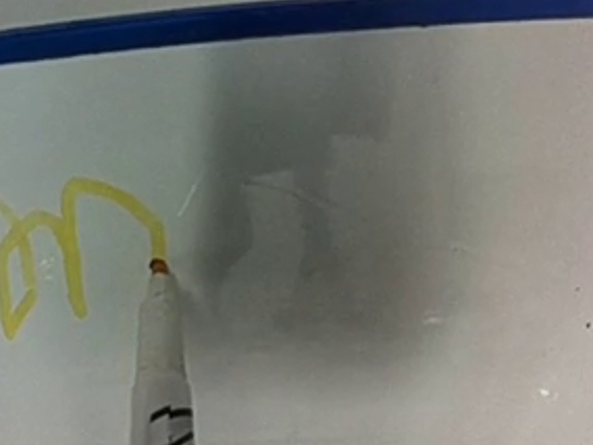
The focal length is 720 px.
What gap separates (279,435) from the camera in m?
0.173

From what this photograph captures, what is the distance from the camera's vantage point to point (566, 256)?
0.148 meters

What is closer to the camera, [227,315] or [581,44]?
[581,44]

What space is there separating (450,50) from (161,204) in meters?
0.063

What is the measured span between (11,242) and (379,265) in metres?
0.078

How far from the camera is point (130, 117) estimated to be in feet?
0.423

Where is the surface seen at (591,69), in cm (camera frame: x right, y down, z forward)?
(5.7, -2.7, 12.7)

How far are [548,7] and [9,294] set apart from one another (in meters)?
0.126

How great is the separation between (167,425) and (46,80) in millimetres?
66

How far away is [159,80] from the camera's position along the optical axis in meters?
0.125

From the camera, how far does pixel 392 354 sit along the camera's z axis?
0.526ft

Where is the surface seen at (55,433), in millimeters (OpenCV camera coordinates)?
(-61, 56, 174)

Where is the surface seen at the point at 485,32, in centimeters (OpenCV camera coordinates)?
(3.5, -3.3, 12.3)

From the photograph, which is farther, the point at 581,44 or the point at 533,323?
the point at 533,323

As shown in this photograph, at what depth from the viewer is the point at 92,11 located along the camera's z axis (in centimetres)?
38.2

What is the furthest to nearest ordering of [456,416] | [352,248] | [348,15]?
[456,416] > [352,248] > [348,15]

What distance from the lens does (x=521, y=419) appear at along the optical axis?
0.173 m

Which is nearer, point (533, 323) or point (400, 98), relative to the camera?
point (400, 98)

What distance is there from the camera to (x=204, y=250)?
0.475 feet

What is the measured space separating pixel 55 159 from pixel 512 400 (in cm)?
12.1

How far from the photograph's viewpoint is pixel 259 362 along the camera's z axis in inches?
6.33

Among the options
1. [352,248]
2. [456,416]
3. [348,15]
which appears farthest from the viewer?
[456,416]

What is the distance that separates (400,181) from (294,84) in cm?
2.9
